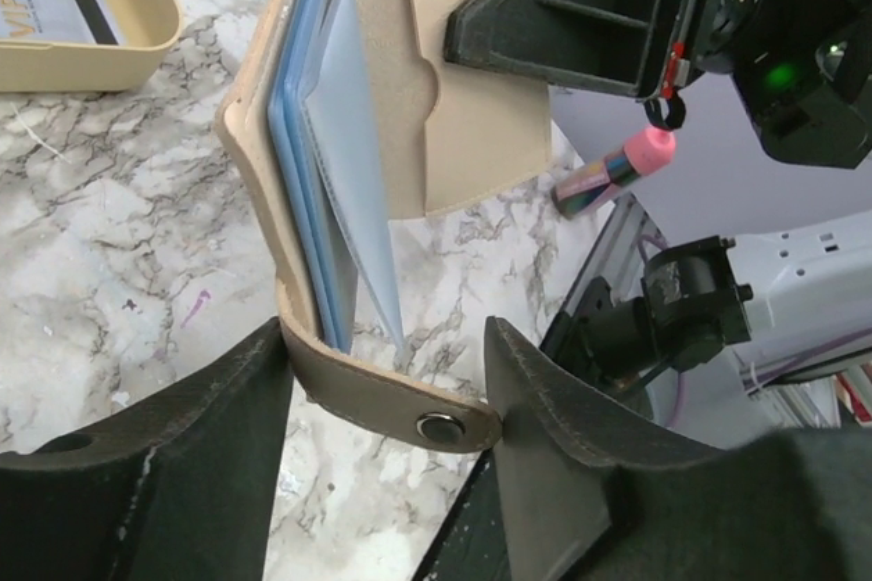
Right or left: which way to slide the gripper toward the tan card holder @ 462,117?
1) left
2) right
2) right
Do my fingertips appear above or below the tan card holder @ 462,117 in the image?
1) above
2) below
2) below
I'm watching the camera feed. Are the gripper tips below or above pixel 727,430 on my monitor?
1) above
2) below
1) above
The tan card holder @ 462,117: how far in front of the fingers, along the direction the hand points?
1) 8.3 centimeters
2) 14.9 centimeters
1) 8.3 centimeters
